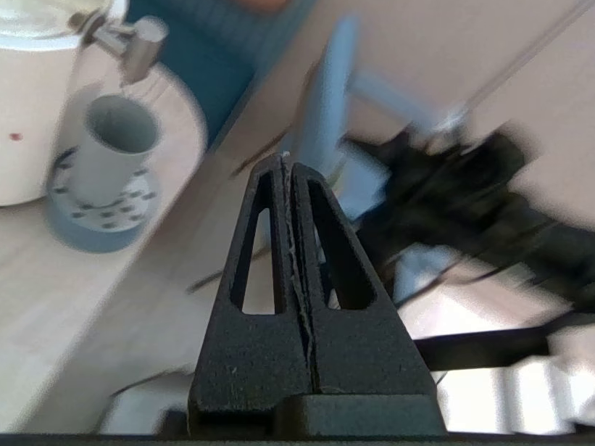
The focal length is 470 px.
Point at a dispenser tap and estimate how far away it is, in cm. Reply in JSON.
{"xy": [131, 40], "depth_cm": 40.7}
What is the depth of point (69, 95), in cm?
46.3
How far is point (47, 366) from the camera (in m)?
0.467
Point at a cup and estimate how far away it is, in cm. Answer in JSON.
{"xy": [105, 175], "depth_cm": 47.3}
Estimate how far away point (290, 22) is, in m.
1.314
